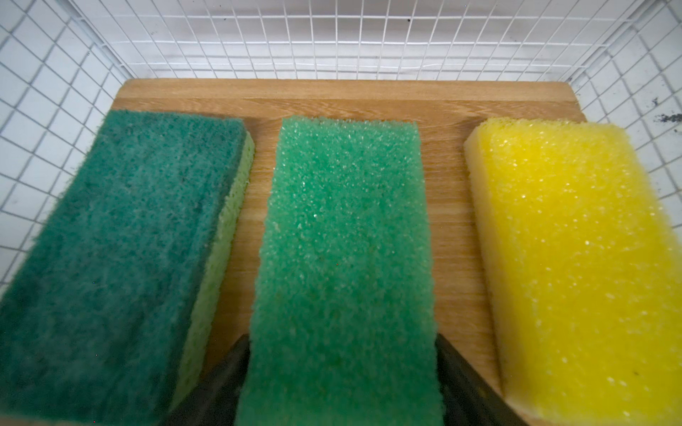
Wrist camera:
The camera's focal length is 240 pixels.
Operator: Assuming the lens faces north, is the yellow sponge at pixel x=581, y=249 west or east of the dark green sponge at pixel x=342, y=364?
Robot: east
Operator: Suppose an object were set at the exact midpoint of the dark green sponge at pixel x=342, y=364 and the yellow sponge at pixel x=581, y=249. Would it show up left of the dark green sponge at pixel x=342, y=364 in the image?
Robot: no
